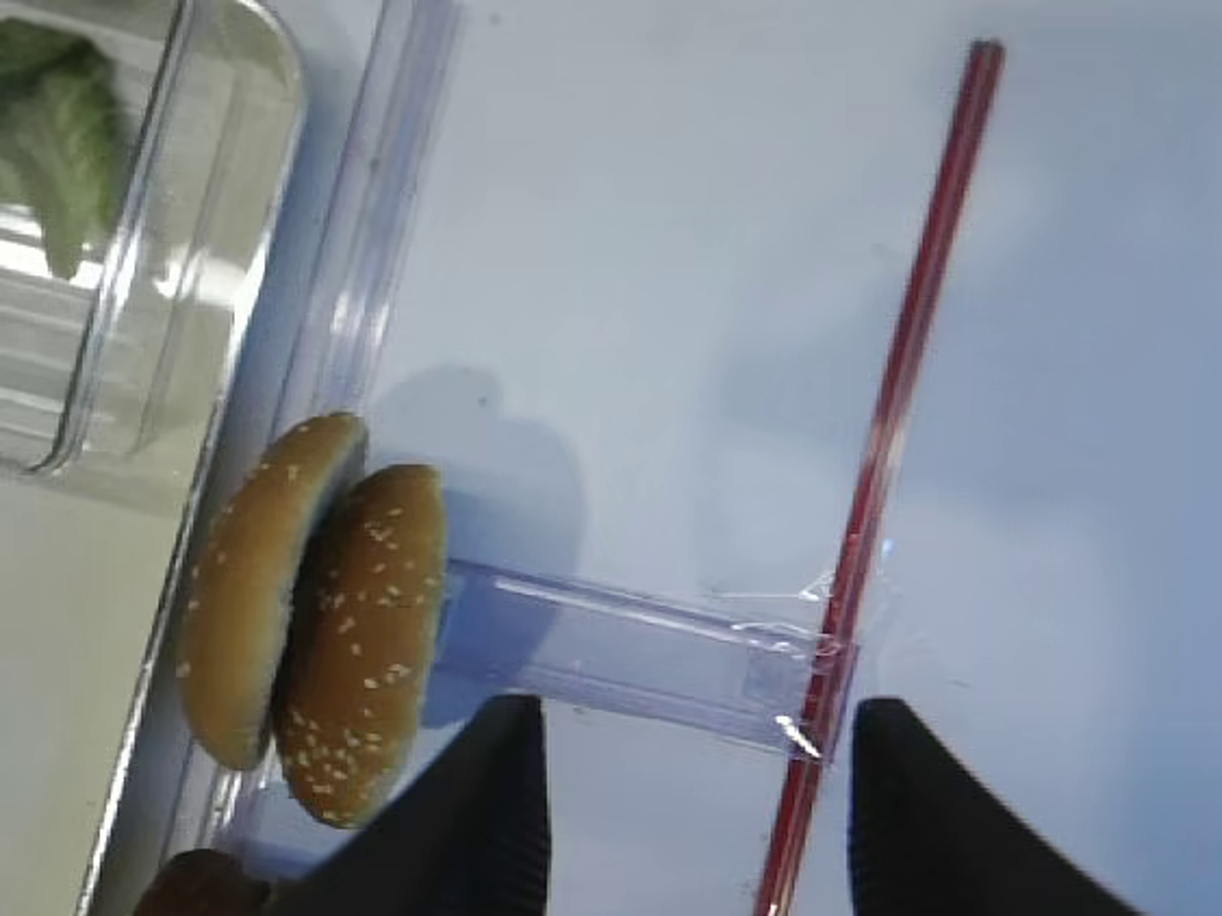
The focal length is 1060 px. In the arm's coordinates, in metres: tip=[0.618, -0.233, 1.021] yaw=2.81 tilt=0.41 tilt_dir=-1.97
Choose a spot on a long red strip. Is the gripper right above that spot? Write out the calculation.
Long red strip: pixel (828, 693)
Where the gripper would land: (672, 614)
Gap right in the image ≈ 0.049 m
Gap up in the image ≈ -0.025 m
Image right, in the arm's axes = (cos(yaw), sin(yaw)) = (cos(2.81), sin(2.81)) = (-0.946, 0.326)
Image up, in the arm's axes = (-sin(yaw), cos(yaw)) = (-0.326, -0.946)
Move = gap right * image right + gap up * image up = 0.049 * (-0.946, 0.326) + (-0.025) * (-0.326, -0.946) = (-0.038, 0.040) m
New position = tip + move = (0.618, -0.233) + (-0.038, 0.040) = (0.580, -0.193) m
Length of the move = sqrt((-0.038)^2 + 0.040^2) = 0.055 m
Lined up (within 0.02 m)? 0.055 >= 0.02, so no
